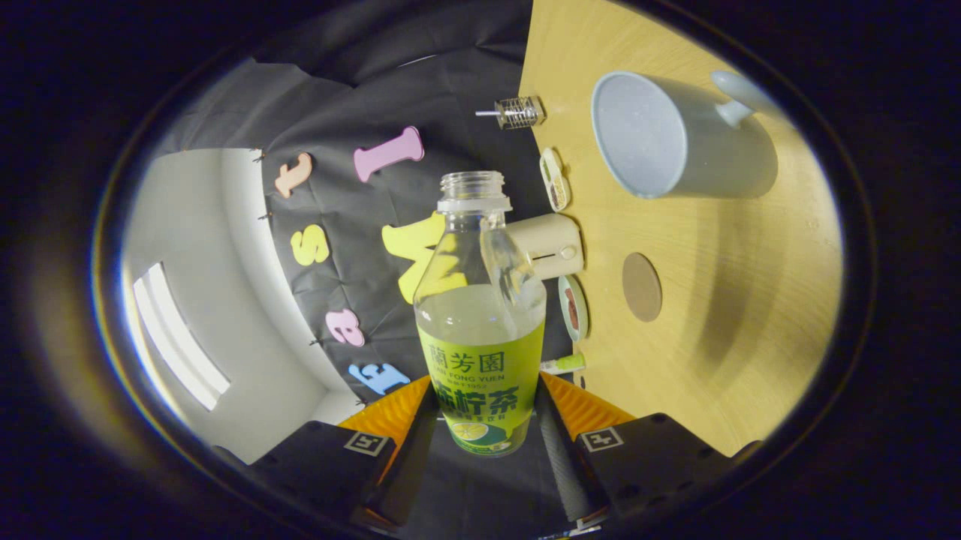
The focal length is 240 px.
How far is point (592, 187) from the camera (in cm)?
41.3
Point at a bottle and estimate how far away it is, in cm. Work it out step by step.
Location: (482, 295)
Edges: (415, 314), (544, 314)
Span in the image = 544 - 415 = 129 px
True span ≈ 5.0 cm
Distance = focal length × true span / span in the image = 240 × 5.0 / 129 = 9.3 cm
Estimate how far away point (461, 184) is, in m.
0.085
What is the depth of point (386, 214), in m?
0.775
